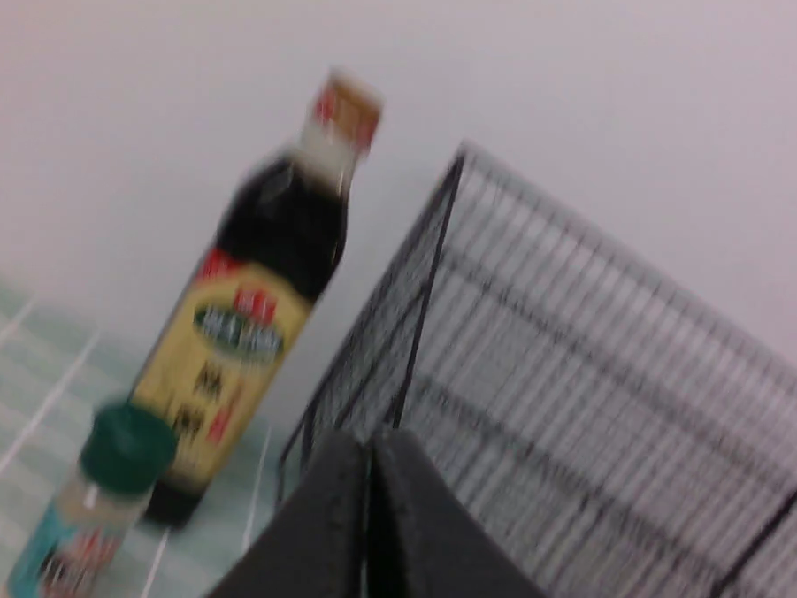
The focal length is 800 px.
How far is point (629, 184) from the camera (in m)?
0.51
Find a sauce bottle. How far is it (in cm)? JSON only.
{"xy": [273, 256], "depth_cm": 34.6}
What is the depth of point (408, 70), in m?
0.48
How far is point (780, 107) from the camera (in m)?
0.49
